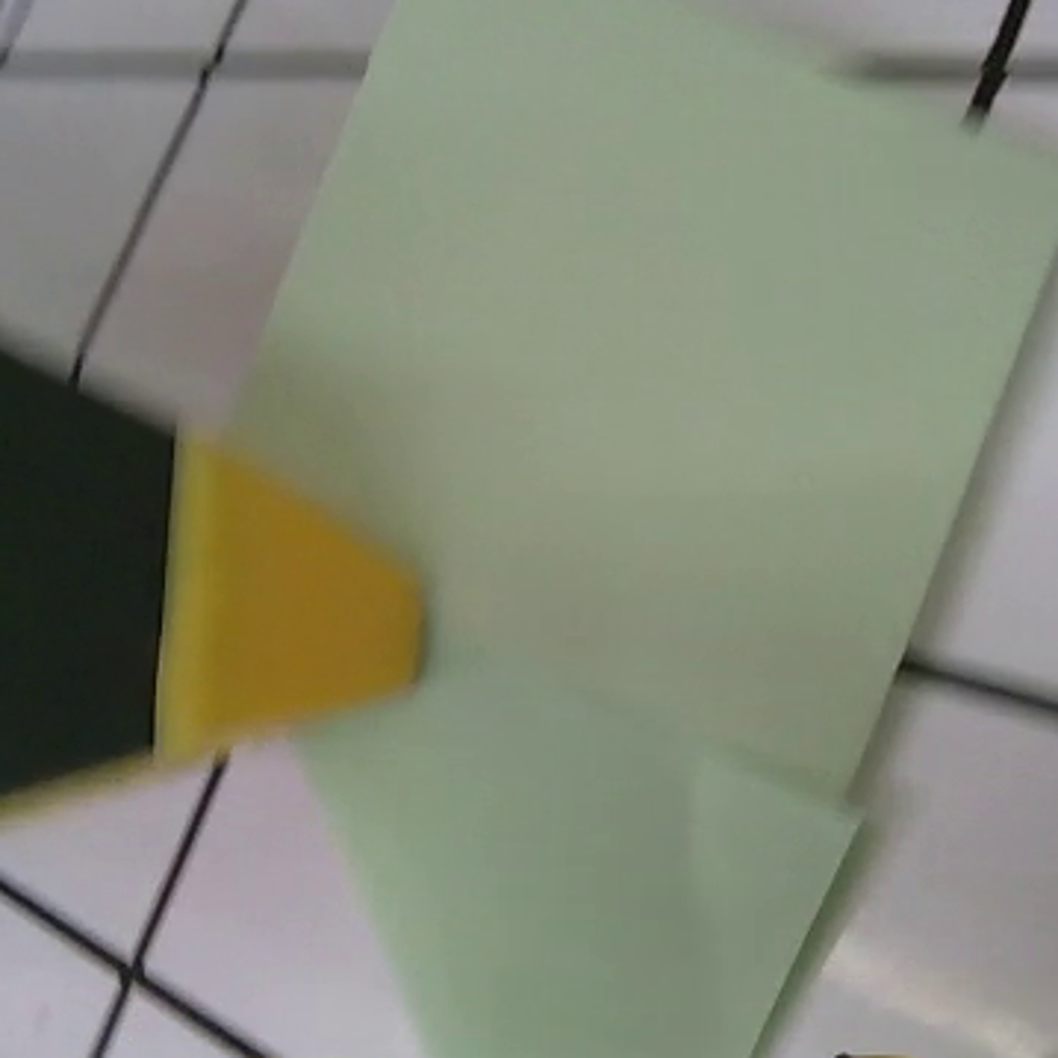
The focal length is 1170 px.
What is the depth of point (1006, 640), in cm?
16.6
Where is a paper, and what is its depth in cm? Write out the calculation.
Location: (655, 307)
Edges: (516, 653), (767, 39)
Size in the image = √((767 - 516)² + (653 - 39)²) = 663 px
True size ≈ 11.6 cm
Depth = focal length · true size / size in the image = 1170 · 11.6 / 663 = 20.5 cm
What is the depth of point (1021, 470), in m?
0.171
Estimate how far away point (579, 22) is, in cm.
20.7
